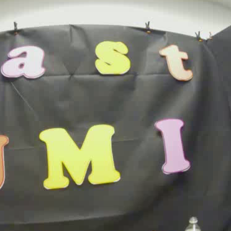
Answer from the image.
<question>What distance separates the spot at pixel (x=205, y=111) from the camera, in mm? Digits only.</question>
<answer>1049</answer>
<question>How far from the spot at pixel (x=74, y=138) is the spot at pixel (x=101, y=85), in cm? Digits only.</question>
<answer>33.5</answer>
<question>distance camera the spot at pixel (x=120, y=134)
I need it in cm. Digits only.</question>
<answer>94.1</answer>
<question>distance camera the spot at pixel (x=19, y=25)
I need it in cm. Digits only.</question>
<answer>112.0</answer>
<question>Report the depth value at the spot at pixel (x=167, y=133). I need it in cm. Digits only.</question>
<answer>96.0</answer>
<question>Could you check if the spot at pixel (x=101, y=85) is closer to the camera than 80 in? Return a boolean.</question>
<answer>True</answer>
